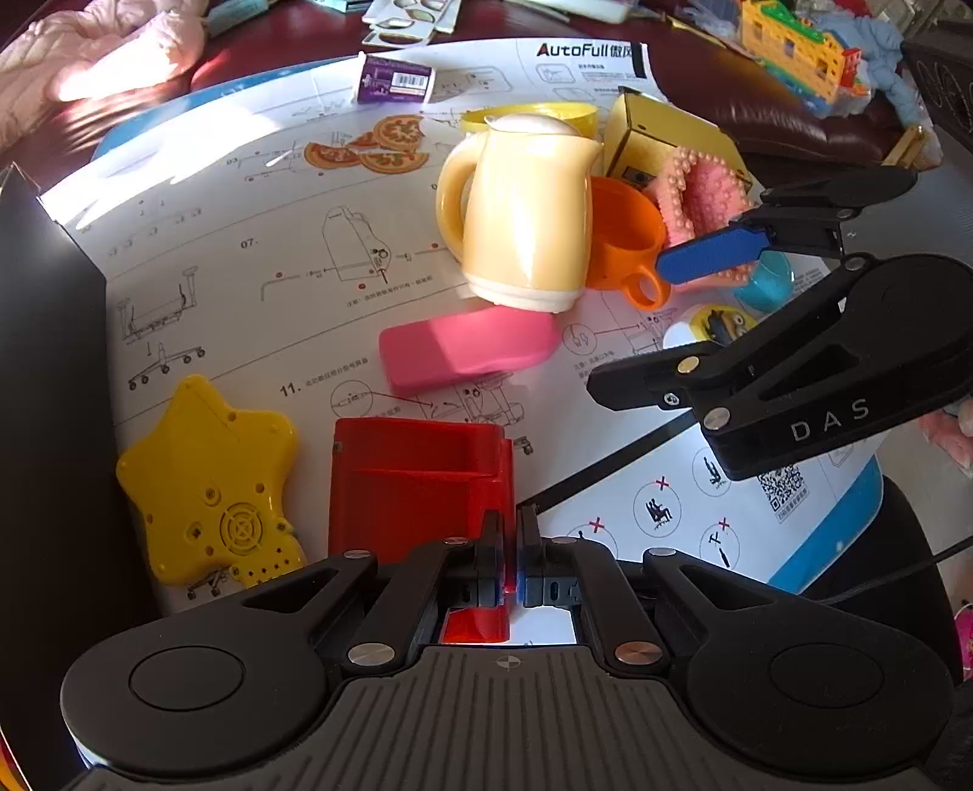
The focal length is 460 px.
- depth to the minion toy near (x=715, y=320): 9.5 inches
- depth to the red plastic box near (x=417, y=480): 6.6 inches
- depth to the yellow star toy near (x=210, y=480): 6.4 inches
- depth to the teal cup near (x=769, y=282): 11.5 inches
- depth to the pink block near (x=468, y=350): 8.7 inches
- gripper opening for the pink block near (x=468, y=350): 1.4 inches
